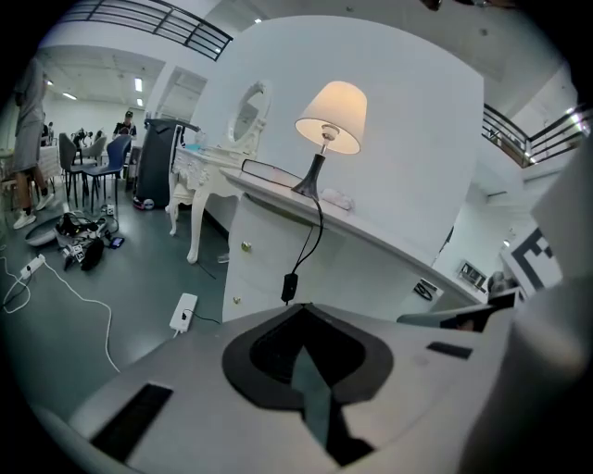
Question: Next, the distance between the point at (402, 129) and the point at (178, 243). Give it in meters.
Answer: 1.788 m

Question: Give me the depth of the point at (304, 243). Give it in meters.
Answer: 0.346 m

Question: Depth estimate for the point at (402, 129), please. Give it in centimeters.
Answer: 52.4 cm

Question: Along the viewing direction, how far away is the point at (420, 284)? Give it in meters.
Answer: 2.372 m

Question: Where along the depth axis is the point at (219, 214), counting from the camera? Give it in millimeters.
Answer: 1432 mm

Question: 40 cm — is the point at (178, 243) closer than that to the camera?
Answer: no

